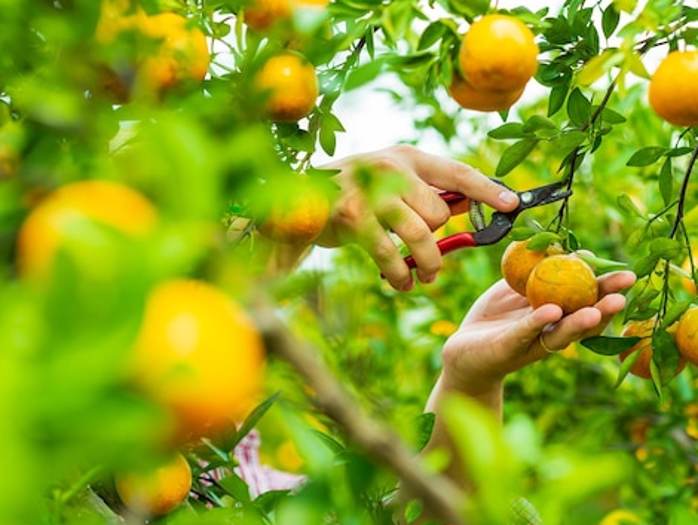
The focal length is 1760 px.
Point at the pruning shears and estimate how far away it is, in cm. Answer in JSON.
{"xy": [496, 219], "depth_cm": 156.0}
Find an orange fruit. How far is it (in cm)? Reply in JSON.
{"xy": [198, 356], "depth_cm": 74.8}
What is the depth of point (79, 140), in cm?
87.6
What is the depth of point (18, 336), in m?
0.685
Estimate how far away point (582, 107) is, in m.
1.397
